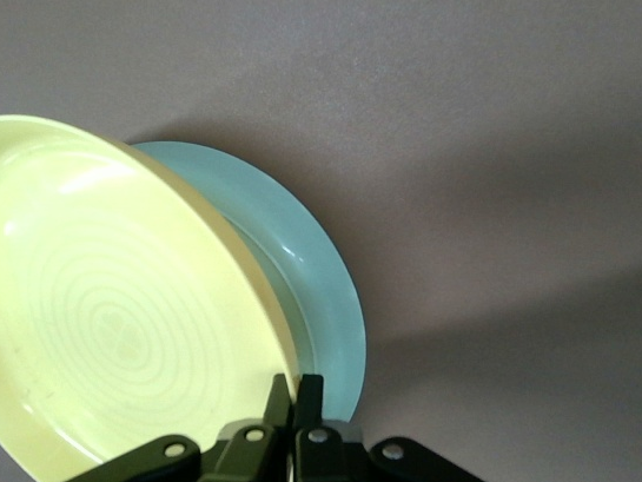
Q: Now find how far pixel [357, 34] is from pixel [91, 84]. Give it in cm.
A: approx. 13.0 cm
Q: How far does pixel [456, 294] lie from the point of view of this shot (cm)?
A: approx. 18.7 cm
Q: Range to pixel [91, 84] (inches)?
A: approx. 8.5 in
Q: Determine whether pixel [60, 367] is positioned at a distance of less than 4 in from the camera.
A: no
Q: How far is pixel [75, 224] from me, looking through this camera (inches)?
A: approx. 7.4 in
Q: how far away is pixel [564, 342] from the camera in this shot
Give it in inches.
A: approx. 7.0 in
